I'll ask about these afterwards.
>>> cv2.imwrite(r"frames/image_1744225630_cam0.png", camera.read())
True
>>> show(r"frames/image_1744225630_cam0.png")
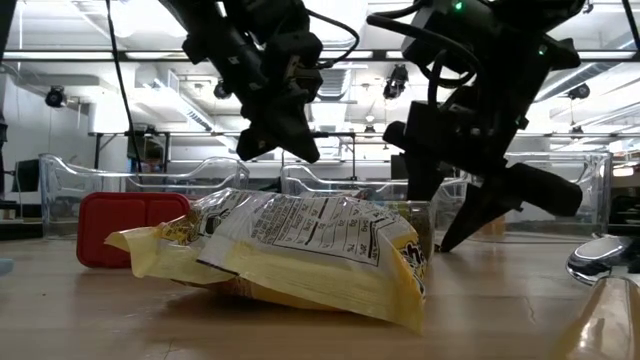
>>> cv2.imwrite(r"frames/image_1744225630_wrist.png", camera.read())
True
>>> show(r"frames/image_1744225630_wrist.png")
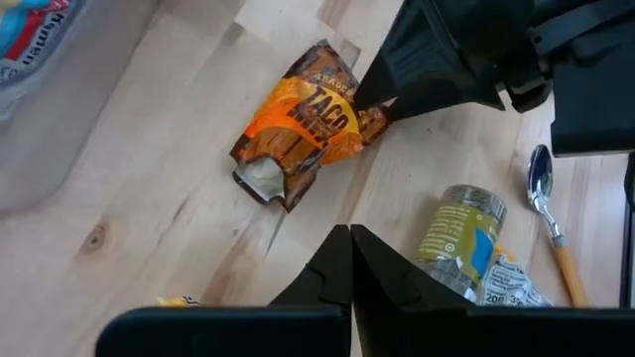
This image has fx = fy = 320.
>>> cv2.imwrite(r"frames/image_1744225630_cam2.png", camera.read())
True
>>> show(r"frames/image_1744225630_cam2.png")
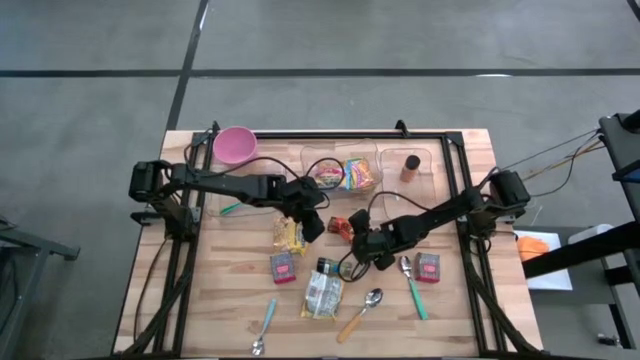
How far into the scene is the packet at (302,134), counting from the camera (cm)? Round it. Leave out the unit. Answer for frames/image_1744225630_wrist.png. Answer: 19
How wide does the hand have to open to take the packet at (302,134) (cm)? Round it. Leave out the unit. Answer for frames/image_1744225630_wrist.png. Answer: 6
